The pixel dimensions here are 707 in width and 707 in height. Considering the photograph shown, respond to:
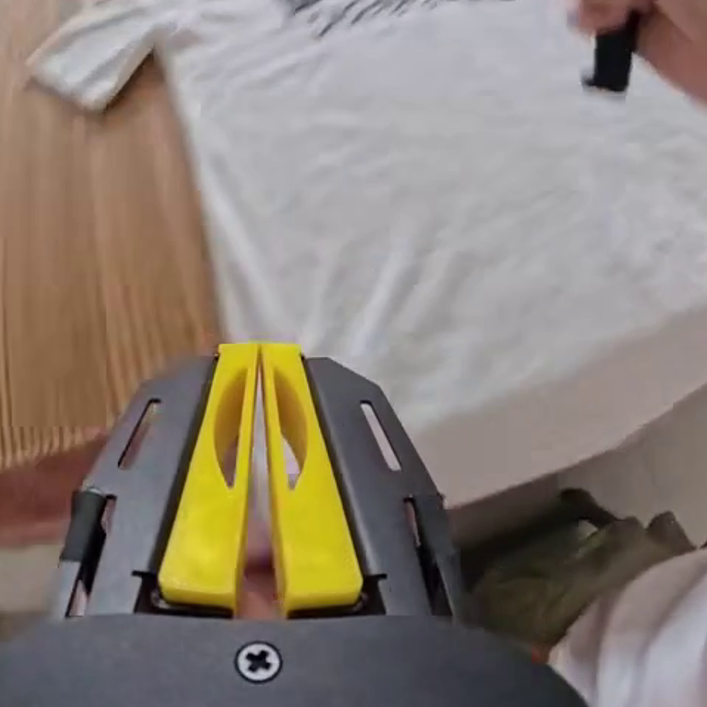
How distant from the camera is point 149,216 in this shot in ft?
1.457

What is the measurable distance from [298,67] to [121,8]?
0.451m

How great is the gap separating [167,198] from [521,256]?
40.3 cm

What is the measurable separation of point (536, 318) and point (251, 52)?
19.65 inches

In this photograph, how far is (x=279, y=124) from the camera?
45.0 centimetres

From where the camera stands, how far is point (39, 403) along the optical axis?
39.5 centimetres

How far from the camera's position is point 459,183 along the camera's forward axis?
1.379ft

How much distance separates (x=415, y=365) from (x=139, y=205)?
376 millimetres

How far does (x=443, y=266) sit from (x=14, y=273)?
552 millimetres

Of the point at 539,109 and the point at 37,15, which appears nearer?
the point at 539,109

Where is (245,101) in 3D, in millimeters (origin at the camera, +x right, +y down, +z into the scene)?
(-124, -323, 463)

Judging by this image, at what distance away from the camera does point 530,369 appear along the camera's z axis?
1.236ft

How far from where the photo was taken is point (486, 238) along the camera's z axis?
40.6 centimetres

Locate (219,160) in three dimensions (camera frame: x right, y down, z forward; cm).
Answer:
(-15.1, -23.1, 44.4)

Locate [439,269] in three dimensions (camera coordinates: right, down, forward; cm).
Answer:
(8.4, -8.0, 40.1)

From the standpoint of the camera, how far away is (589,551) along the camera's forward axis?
673 mm

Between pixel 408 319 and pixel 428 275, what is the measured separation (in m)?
0.049

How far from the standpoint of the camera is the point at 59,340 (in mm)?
413

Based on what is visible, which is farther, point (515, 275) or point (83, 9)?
point (83, 9)

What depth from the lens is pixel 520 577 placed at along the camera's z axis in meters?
0.718
